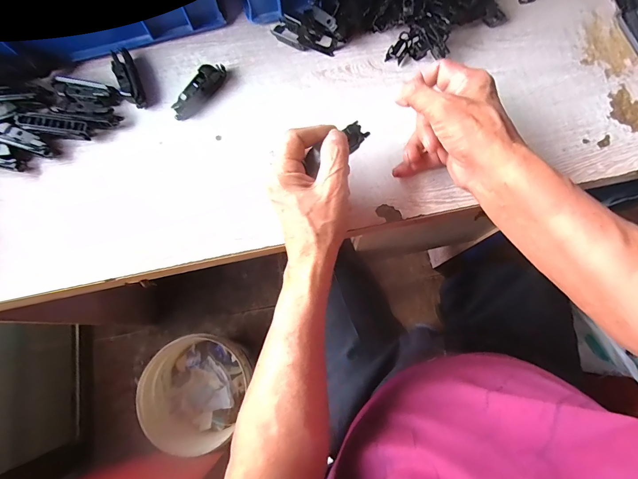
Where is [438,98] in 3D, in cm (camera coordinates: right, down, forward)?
(9.9, -11.7, 28.1)

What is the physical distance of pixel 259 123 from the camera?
0.394 metres

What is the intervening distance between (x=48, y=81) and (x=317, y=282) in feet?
1.313

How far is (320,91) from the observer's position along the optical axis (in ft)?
1.324

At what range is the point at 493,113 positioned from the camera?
27.1 cm

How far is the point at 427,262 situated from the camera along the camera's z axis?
1.153 meters

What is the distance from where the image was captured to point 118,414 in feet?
3.542

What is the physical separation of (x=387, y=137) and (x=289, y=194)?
0.165m

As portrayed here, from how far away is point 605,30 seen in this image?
41.1 cm

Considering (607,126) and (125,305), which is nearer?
(607,126)

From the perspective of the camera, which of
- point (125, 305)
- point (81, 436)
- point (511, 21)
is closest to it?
point (511, 21)

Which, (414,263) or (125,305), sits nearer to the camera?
(125,305)

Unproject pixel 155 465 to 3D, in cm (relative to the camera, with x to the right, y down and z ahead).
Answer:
(-39.6, 54.6, 82.3)

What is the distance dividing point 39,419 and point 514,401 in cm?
128.9

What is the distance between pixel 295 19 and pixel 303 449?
0.458m

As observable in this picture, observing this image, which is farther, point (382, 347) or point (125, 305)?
point (125, 305)

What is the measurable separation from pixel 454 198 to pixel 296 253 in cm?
18.6

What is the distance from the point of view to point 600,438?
23.9 centimetres

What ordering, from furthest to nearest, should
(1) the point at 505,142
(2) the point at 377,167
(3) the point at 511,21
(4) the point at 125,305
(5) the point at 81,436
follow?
(5) the point at 81,436, (4) the point at 125,305, (3) the point at 511,21, (2) the point at 377,167, (1) the point at 505,142

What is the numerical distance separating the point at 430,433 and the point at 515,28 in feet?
1.533

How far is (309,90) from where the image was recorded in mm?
404

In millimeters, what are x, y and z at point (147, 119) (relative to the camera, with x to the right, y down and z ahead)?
(-200, -139, 395)

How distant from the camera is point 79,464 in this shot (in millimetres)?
983
